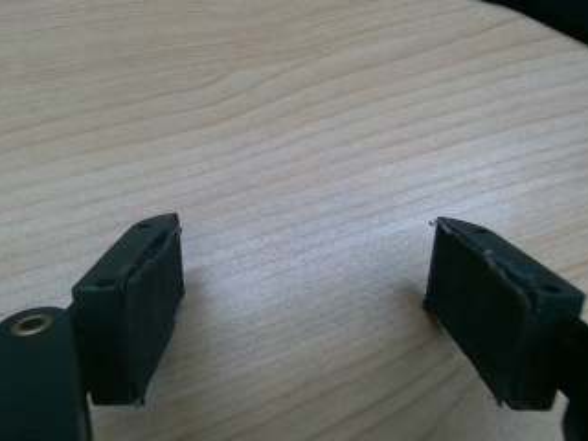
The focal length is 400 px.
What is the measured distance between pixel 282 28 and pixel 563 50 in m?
0.112

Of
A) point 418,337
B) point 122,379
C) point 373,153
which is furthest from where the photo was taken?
point 373,153

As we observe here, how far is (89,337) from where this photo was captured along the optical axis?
0.202ft

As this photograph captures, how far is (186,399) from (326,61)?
0.412ft

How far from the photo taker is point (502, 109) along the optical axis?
145mm

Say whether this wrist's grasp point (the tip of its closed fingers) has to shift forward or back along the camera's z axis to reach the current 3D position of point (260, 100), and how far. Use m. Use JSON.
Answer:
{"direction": "forward", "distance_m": 0.027}

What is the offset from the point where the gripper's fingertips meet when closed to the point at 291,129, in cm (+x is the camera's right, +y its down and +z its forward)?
(-0.3, -3.8, 2.1)

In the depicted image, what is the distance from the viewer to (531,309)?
0.066 meters

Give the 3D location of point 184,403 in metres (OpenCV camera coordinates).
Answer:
(-0.025, 0.042, 0.091)

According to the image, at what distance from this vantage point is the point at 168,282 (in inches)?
3.10

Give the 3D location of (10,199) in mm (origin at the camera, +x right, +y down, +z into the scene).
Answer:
(-86, -6, 115)

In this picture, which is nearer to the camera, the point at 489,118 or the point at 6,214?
the point at 6,214

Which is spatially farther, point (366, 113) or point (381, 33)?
point (381, 33)

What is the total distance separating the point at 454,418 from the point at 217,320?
6.0 centimetres

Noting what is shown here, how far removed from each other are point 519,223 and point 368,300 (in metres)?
0.053

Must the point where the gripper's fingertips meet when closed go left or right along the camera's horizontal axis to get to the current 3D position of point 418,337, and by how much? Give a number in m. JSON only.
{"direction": "right", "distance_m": 0.029}

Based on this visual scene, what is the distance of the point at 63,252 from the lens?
0.352 feet

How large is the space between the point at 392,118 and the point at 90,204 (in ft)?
0.336

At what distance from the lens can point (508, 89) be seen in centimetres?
15.1

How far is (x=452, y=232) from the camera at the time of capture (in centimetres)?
8.6

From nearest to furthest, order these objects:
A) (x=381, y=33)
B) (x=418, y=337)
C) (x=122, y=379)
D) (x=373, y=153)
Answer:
(x=122, y=379) < (x=418, y=337) < (x=373, y=153) < (x=381, y=33)

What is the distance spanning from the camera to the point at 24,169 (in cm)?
12.0

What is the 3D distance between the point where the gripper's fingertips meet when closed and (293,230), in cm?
0.6

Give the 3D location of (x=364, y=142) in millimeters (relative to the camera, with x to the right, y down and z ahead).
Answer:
(23, -26, 134)

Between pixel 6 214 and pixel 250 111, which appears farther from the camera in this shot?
pixel 250 111

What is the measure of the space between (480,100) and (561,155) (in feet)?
0.106

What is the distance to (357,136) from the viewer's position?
13.5 centimetres
